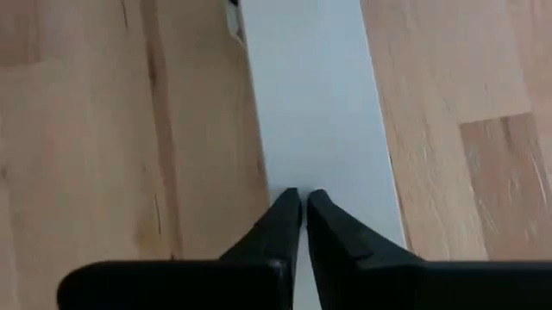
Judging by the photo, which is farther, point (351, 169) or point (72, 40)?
point (72, 40)

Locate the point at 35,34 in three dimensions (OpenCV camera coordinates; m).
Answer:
(-0.129, -0.065, 0.149)

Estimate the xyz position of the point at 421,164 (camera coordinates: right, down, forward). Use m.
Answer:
(0.078, 0.005, 0.149)

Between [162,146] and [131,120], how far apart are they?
2.2 cm

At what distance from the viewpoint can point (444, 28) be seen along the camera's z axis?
15.3 centimetres

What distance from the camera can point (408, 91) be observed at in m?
0.150

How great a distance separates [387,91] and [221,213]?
0.110 metres

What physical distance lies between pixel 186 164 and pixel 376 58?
4.58 inches

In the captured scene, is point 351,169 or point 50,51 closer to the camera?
point 351,169

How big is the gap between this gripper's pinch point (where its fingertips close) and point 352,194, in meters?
0.020

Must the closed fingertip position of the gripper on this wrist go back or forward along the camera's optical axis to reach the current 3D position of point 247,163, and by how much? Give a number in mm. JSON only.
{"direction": "forward", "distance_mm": 38}

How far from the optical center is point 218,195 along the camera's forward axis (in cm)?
14.6

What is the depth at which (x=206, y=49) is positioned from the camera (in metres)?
0.150

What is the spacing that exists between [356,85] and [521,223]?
0.127 m

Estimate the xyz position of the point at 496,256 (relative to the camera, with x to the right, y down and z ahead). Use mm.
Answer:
(117, 53, 147)

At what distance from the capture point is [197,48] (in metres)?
0.150

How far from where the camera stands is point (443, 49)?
0.499 ft

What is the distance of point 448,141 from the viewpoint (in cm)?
15.0

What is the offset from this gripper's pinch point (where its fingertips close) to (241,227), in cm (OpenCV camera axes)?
(-2.8, 1.9, 3.7)

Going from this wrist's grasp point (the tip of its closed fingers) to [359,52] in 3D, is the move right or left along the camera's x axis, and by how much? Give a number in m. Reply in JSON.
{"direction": "right", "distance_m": 0.021}

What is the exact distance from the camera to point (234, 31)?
0.494ft

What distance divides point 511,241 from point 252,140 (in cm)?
14.8

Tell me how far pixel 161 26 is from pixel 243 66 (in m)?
0.050

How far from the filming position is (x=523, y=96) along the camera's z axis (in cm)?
15.2

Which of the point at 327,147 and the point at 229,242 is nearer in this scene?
the point at 327,147
